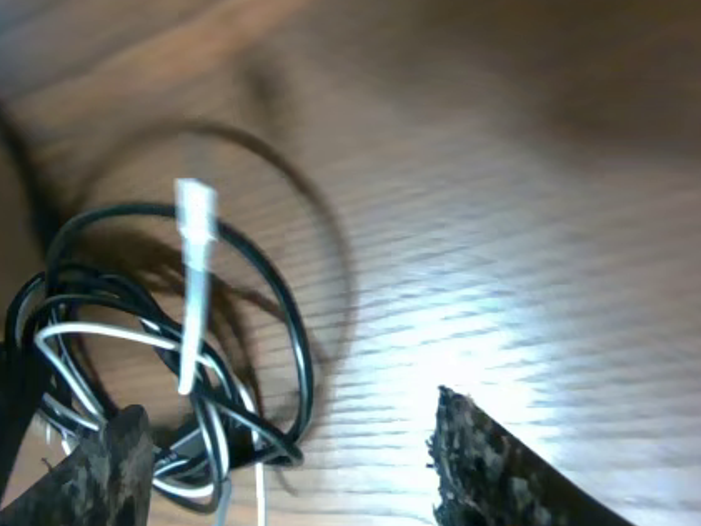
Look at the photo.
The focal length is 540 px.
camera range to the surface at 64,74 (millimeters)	188
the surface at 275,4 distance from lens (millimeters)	157
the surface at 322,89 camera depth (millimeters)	161
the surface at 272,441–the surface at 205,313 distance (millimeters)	53
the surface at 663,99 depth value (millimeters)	137
